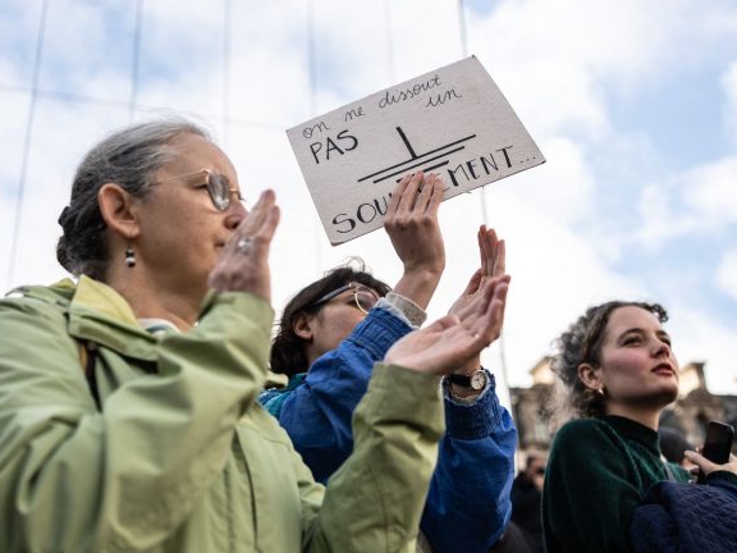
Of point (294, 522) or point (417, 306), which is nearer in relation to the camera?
point (294, 522)

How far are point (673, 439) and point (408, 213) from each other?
3.19 m

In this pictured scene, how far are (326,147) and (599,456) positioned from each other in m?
1.21

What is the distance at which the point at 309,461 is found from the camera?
92.9 inches

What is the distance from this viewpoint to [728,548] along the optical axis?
249cm

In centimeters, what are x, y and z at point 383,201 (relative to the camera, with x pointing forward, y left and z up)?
(257, -4, 19)

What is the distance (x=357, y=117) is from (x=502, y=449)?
92 centimetres

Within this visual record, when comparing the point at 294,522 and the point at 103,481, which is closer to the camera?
the point at 103,481

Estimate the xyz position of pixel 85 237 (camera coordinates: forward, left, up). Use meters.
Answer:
(2.08, 0.57, 0.08)

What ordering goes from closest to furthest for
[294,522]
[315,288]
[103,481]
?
[103,481] < [294,522] < [315,288]

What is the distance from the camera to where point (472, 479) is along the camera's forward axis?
232 cm

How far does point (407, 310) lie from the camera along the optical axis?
2363mm

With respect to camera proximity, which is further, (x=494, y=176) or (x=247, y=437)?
(x=494, y=176)

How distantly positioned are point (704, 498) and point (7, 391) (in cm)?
187

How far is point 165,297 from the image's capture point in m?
1.94

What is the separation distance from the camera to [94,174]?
2.13 metres

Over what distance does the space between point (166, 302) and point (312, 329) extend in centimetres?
116

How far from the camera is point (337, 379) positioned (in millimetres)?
2342

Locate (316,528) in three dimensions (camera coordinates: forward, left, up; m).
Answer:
(1.74, 0.09, -0.42)

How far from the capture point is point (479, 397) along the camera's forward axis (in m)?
2.36

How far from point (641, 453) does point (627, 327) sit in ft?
1.83

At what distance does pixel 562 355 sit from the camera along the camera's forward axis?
3.89 metres

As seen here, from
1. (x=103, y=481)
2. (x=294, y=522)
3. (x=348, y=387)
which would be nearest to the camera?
(x=103, y=481)
